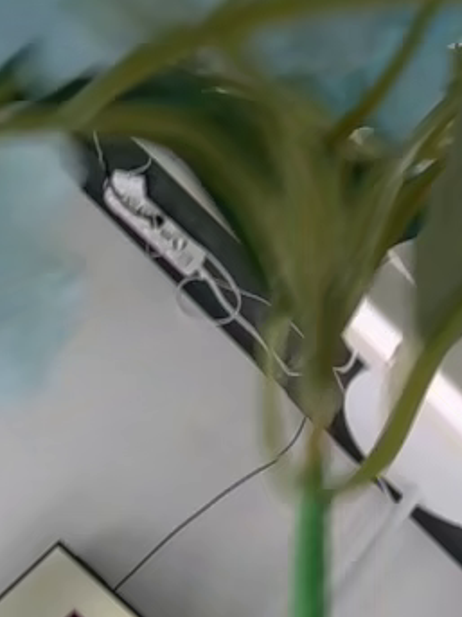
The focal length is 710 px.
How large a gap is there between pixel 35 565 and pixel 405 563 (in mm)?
919

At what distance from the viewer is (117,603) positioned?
1450 millimetres

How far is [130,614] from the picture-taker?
143.2 cm

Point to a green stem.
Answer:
(306, 605)

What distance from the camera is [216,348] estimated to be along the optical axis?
1.895 m

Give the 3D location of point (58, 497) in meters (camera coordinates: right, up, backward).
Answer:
(-0.413, -0.454, -1.663)

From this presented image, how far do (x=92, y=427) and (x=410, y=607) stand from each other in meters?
0.921

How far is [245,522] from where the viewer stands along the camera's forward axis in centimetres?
170.4

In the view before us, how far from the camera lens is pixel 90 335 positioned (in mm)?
1862

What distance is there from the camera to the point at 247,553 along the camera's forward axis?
5.492 feet

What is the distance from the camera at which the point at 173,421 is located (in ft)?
5.862

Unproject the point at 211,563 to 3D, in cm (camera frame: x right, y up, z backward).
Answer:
(-4.8, -61.7, -164.8)

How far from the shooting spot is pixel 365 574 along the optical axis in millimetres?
1722

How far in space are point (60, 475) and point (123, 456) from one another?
157 millimetres

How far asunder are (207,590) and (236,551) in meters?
0.118
